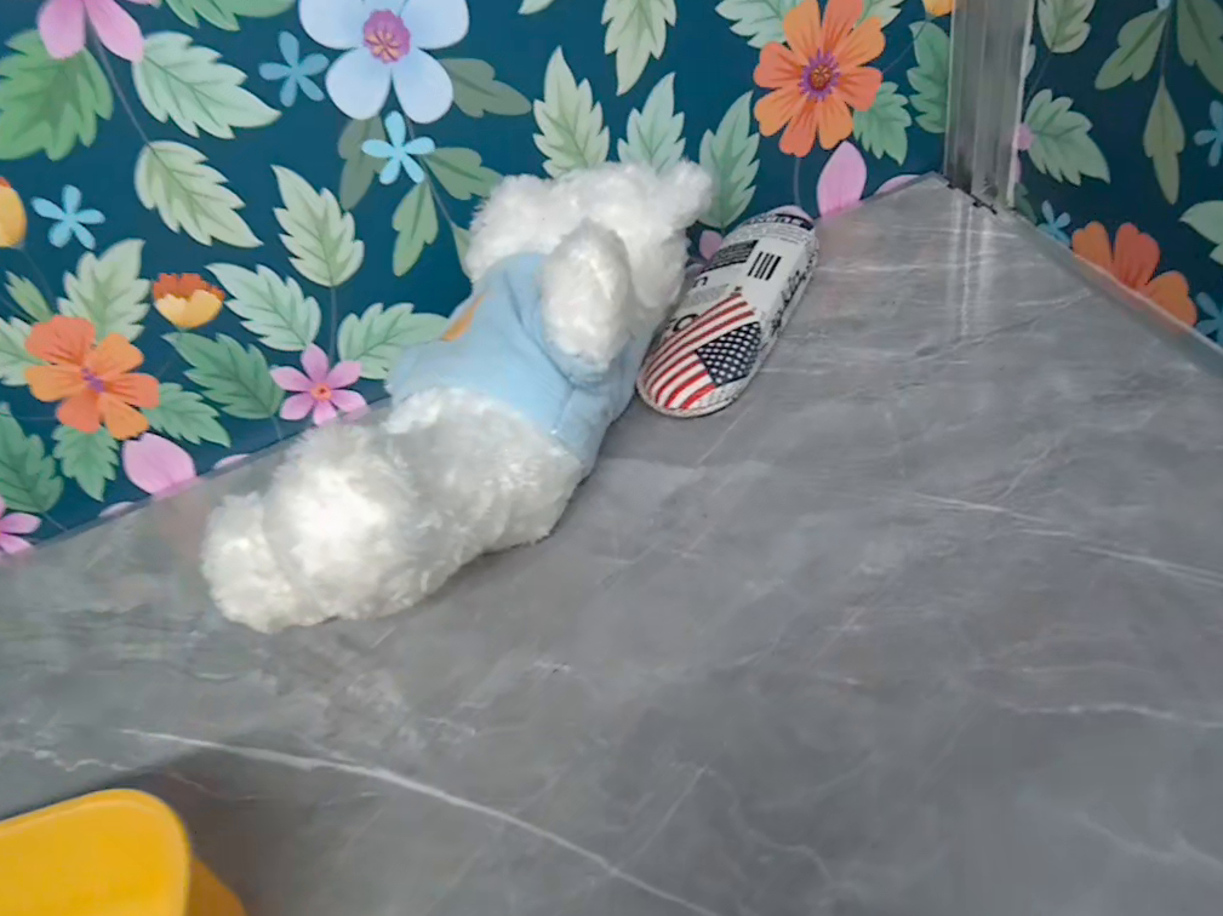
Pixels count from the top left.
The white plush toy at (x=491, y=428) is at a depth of 13.6 inches.
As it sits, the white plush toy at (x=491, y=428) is 5.2 inches tall.
